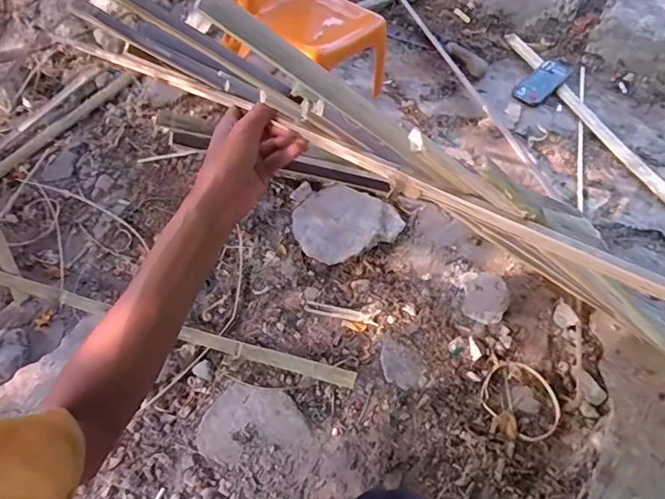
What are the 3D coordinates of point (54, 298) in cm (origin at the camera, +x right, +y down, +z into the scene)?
(-60.8, 10.7, 108.2)

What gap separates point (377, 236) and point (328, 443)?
433mm

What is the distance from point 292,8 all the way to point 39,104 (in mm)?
812

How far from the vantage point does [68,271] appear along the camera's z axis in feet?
3.663

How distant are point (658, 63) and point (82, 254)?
156.6cm

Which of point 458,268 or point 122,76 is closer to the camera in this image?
point 458,268

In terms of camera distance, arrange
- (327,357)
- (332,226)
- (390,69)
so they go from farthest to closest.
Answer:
(390,69) > (332,226) > (327,357)

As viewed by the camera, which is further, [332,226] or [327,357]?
[332,226]

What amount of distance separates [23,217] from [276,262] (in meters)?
0.696

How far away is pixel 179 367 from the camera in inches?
37.29

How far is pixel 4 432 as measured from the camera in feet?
1.143

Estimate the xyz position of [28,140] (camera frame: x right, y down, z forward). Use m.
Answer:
(-0.834, -0.300, 1.356)

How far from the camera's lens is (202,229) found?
1.557 feet

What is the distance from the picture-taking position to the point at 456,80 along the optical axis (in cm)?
138.0

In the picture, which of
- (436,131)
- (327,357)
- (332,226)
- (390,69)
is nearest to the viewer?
(327,357)

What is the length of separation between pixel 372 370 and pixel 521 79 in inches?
38.00

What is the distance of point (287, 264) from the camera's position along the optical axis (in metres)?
1.054

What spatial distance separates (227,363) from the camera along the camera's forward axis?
94.8 cm

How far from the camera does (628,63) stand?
136.8 centimetres

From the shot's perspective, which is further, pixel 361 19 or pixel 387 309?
pixel 361 19

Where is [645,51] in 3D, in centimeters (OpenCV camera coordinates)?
(85.9, -54.1, 135.6)

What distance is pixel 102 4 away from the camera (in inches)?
51.51

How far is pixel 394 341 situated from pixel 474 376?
0.518ft
